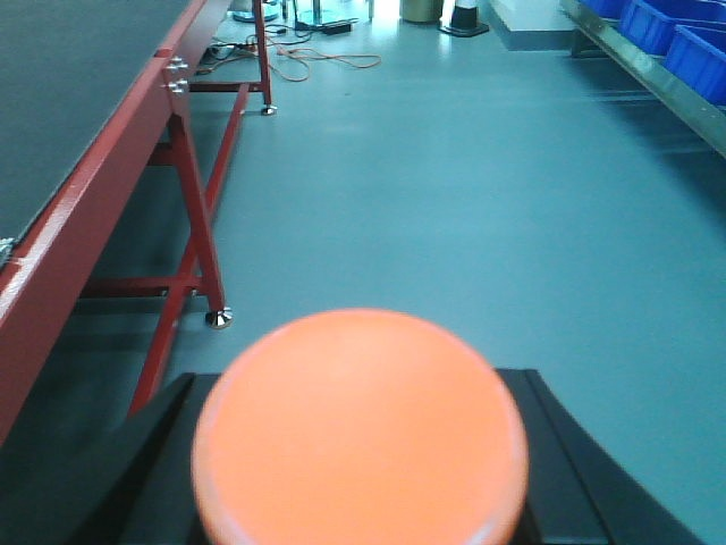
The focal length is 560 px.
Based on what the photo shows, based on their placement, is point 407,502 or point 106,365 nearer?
point 407,502

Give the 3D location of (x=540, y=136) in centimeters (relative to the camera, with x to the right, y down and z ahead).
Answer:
(86.9, -49.0, 252.4)

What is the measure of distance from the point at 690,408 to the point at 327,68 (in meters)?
2.561

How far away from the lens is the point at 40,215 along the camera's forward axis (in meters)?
0.655

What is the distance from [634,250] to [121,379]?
1578 millimetres

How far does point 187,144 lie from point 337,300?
725mm

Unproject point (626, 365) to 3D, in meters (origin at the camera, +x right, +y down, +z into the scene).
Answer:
(0.719, 0.306, 1.447)

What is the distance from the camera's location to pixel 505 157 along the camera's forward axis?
2.372 m

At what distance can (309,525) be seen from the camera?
0.071 m

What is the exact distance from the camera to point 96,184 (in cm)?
76.0

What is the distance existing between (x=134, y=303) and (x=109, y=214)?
0.857 m

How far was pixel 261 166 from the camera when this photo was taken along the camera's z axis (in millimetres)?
2264

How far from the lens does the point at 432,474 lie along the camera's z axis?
7.8 cm

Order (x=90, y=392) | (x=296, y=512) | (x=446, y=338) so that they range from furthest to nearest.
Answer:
(x=90, y=392)
(x=446, y=338)
(x=296, y=512)

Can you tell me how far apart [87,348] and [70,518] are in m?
1.560

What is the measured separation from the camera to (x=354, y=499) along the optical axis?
0.074 metres

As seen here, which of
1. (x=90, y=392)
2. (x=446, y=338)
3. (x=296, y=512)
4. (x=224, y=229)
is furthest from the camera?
(x=224, y=229)

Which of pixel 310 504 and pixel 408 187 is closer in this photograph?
pixel 310 504

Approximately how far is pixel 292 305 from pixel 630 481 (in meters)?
1.531

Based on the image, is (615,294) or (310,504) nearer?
(310,504)

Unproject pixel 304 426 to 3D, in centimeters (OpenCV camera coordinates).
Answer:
(-0.6, 2.7, 8.5)

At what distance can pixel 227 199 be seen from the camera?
2.059 metres

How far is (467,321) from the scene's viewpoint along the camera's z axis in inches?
61.62
